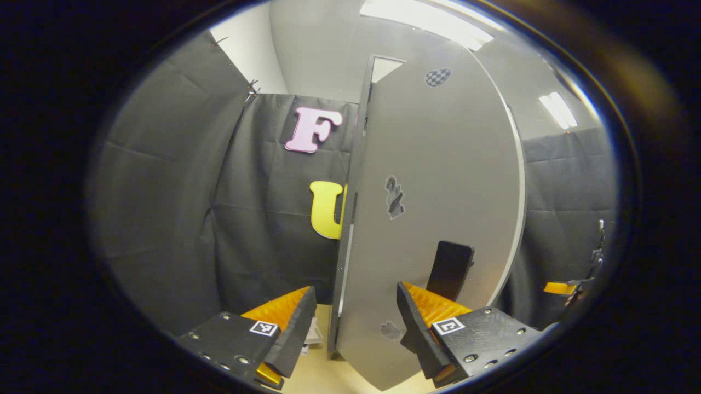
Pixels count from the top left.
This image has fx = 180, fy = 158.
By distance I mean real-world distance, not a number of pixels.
range pixel (238,270) to pixel (254,104): 1139 millimetres
camera range to pixel (256,266): 785 millimetres
lens-to-pixel (238,270) distance: 742 millimetres
measured distance pixel (306,86) to pixel (380,174): 2592 millimetres
